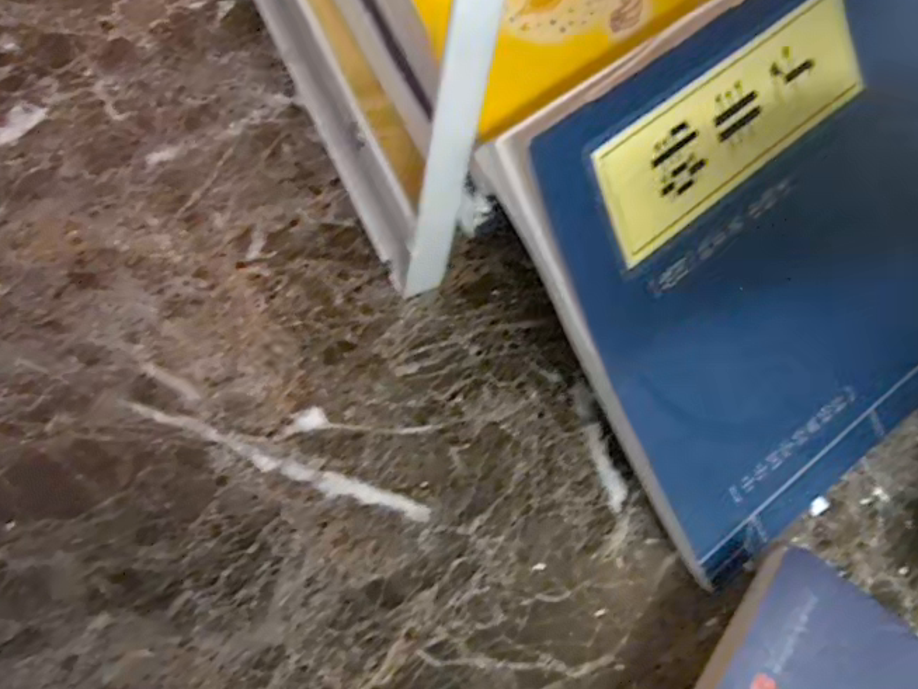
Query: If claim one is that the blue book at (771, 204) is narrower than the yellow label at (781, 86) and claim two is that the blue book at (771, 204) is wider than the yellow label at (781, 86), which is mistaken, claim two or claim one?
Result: claim one
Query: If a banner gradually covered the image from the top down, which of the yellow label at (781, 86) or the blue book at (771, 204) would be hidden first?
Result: the yellow label
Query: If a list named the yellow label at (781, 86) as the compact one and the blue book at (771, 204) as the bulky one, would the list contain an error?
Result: no
